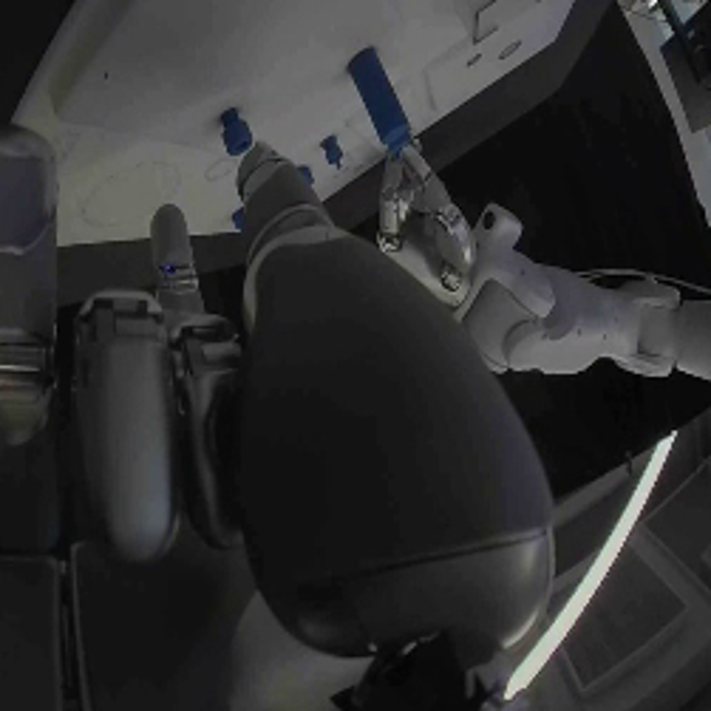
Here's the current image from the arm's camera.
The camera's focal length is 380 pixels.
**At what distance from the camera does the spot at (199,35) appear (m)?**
0.096 m

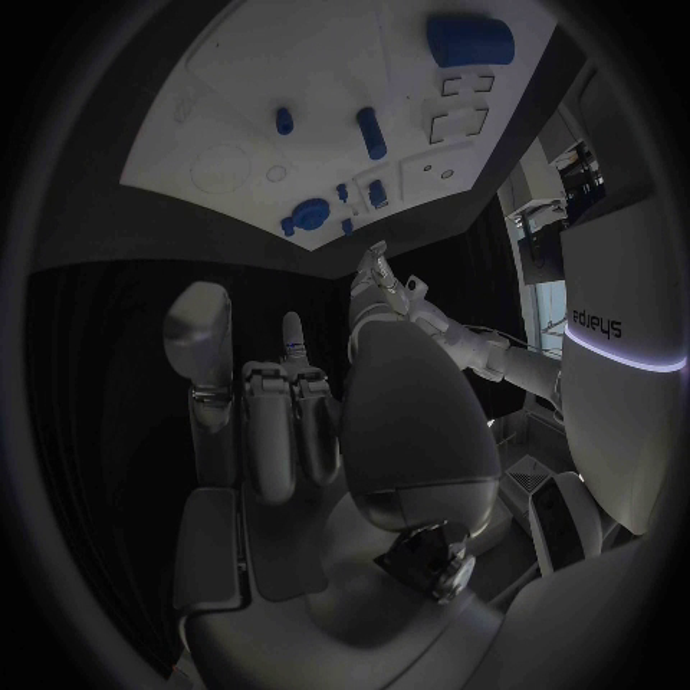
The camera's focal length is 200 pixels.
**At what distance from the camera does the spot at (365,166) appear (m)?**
0.212 m

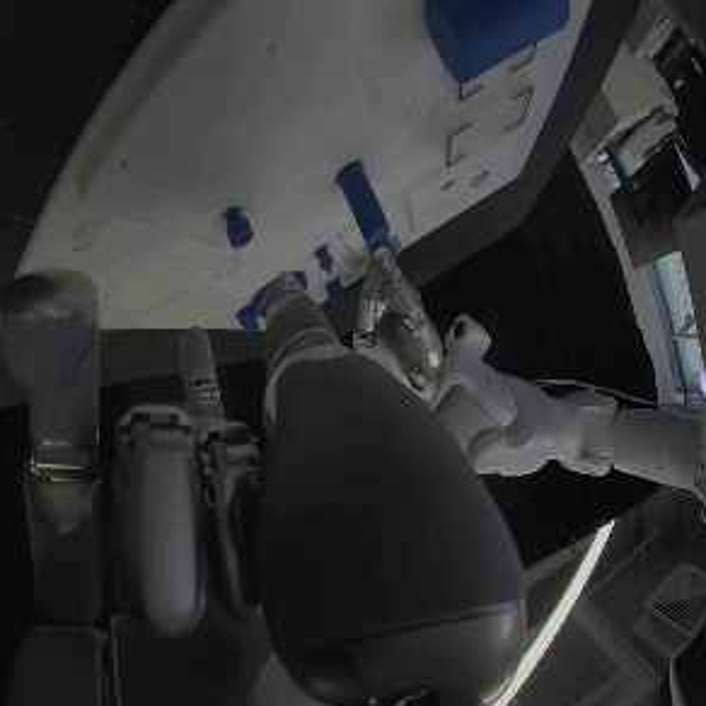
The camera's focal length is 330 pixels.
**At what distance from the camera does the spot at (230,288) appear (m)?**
0.269 m

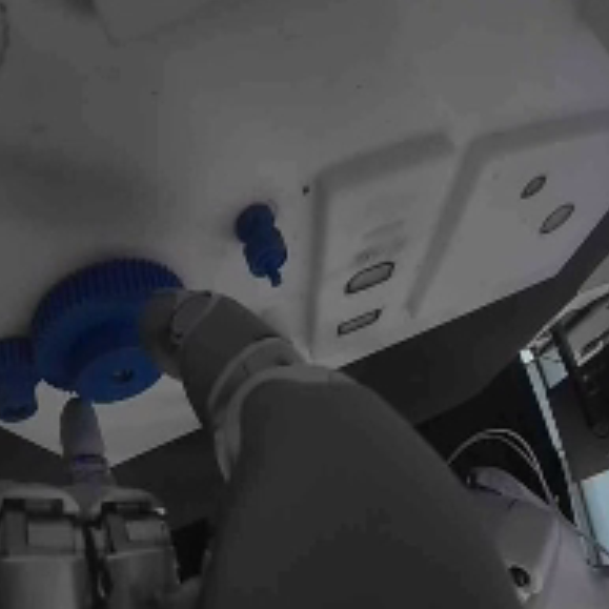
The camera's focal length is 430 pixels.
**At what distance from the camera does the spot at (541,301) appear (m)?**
0.391 m

